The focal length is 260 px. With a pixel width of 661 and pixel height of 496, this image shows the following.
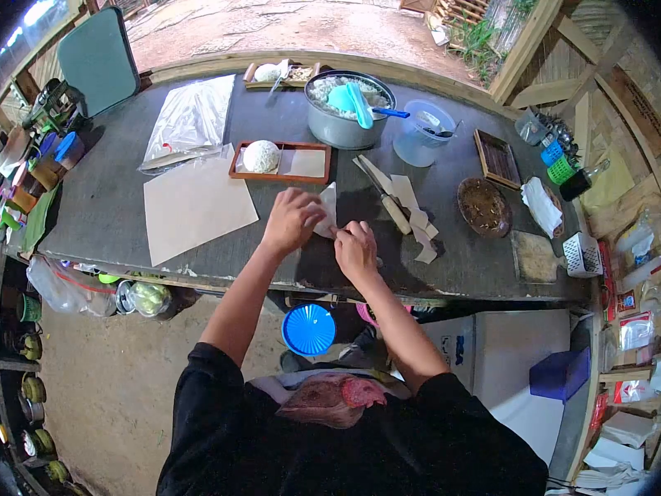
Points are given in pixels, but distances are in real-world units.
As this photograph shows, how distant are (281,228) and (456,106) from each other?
88.1 centimetres

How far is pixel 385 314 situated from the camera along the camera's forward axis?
428 millimetres

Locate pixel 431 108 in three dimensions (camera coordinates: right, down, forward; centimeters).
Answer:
(28.9, -40.0, 60.7)

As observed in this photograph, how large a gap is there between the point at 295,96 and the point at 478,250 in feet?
2.359

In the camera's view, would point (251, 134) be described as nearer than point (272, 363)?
Yes

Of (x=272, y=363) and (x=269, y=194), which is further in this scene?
(x=272, y=363)

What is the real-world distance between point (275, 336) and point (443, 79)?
1.532 m

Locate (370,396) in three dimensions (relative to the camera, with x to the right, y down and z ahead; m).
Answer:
(0.060, 0.217, 0.325)

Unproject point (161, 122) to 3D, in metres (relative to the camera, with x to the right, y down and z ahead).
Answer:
(-0.568, -0.436, 0.645)

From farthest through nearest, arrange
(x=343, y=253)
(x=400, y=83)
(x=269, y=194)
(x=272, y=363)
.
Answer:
(x=272, y=363) > (x=400, y=83) > (x=269, y=194) > (x=343, y=253)

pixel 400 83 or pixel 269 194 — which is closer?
pixel 269 194

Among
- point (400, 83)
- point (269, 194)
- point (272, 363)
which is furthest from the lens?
point (272, 363)

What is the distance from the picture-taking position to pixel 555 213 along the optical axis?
0.677 meters

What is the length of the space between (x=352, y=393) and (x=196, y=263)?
423 millimetres

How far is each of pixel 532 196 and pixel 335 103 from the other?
28.42 inches

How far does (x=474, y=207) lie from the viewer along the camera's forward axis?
24.43 inches

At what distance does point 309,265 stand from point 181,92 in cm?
82.3

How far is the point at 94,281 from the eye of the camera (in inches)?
45.63

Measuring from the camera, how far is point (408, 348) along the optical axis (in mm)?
387

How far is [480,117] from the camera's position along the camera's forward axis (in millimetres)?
819

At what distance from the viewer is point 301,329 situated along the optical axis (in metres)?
1.200

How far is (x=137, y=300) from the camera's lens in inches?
41.88

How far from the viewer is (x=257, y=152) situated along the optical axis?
0.575 m
